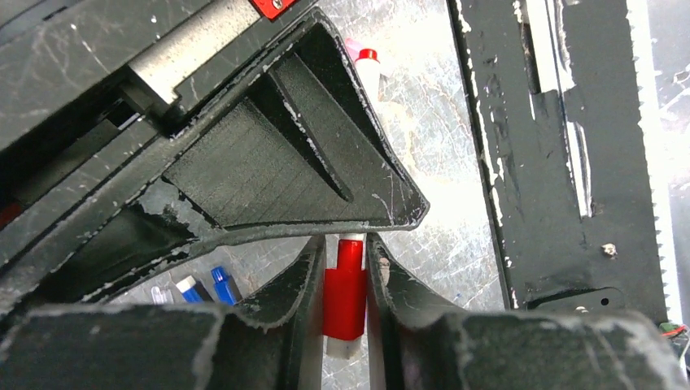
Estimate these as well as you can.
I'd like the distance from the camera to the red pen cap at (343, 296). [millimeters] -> About 118 millimetres.
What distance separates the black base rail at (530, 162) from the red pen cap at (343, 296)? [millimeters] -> That's roughly 205 millimetres.
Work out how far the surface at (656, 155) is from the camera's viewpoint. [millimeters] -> Roughly 256 millimetres.
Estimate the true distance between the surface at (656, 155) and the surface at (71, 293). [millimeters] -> That's roughly 340 millimetres.
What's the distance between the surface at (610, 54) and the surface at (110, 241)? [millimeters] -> It's about 312 millimetres.
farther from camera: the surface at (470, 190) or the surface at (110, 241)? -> The surface at (470, 190) is further away.
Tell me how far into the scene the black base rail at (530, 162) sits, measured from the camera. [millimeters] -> It's about 260 millimetres away.
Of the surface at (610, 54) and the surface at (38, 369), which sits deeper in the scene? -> It would be the surface at (610, 54).
